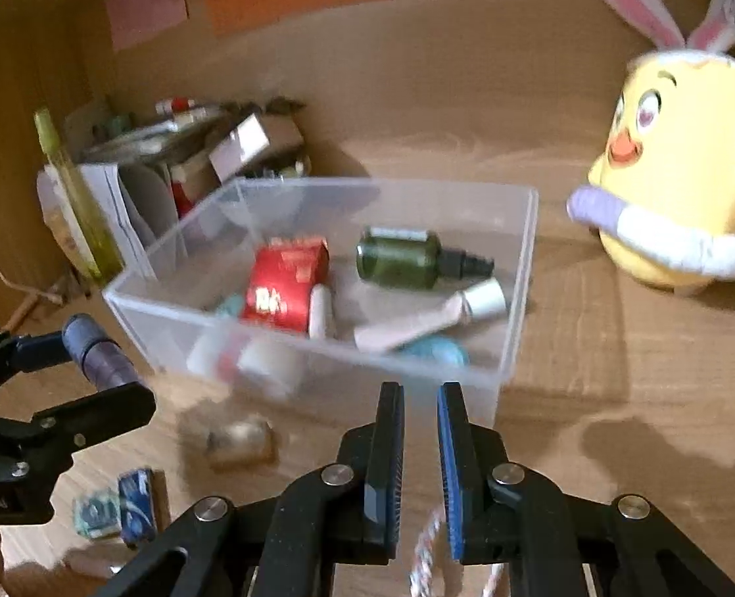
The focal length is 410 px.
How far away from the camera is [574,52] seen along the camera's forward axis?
27.0cm

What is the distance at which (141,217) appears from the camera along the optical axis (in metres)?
0.35

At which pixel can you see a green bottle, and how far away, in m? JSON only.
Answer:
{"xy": [400, 258], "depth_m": 0.277}

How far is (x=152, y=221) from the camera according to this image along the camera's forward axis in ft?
1.20

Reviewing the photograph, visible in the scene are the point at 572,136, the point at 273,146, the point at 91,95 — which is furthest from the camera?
the point at 91,95

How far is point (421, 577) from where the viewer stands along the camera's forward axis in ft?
0.48

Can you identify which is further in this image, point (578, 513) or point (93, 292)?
point (93, 292)

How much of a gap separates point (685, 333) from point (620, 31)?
0.841 ft

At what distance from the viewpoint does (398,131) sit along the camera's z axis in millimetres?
380

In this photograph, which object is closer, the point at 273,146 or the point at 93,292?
the point at 273,146

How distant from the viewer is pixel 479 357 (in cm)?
24.2

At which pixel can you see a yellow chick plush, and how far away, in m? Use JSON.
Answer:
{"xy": [686, 189], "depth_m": 0.178}

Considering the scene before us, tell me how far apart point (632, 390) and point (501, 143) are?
0.26m

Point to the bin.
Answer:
[515, 281]

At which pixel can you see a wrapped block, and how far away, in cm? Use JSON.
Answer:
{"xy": [242, 442], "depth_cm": 21.4}

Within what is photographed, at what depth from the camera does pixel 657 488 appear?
0.486 ft

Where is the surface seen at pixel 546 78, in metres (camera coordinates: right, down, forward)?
(0.153, -0.196, 0.296)

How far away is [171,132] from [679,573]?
1.385 ft

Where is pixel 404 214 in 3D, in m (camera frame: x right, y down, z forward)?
(0.027, -0.062, 0.296)

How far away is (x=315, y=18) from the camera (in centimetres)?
32.4

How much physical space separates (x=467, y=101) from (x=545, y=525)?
1.188ft

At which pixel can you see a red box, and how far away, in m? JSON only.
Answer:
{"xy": [284, 284], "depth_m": 0.300}
